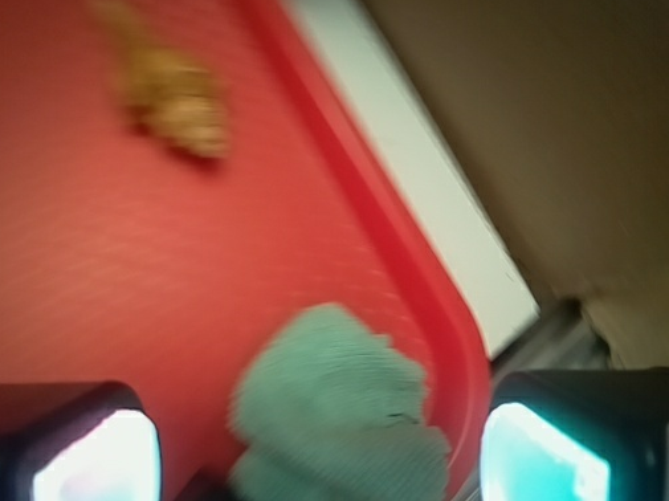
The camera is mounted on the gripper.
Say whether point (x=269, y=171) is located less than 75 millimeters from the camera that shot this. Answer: no
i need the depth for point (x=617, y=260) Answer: approx. 184 millimeters
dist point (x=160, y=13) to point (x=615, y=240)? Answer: approx. 210 millimeters
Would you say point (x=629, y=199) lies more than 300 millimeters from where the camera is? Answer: no
